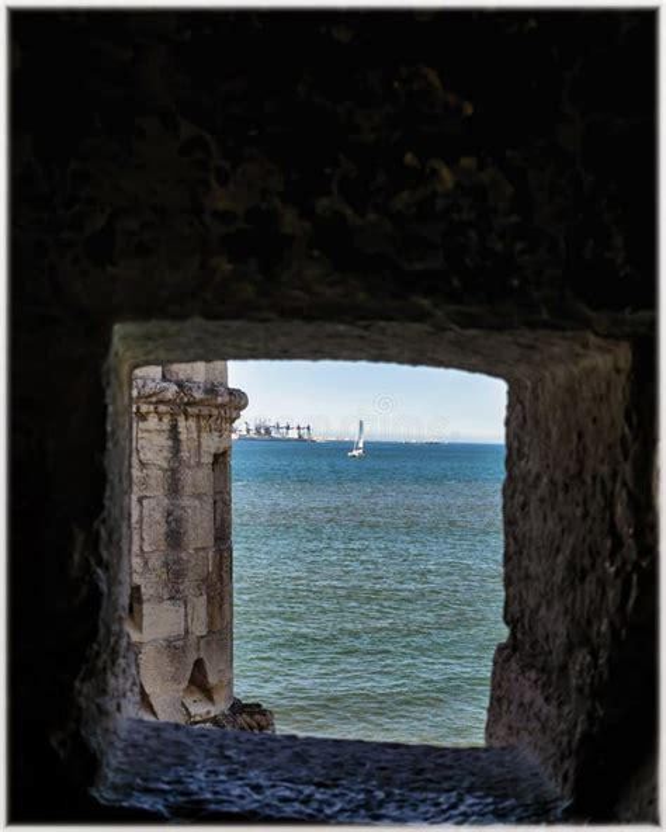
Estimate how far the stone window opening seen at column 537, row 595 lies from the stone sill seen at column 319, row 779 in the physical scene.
0.51 m
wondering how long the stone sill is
0.77 m
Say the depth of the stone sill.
2.27 m
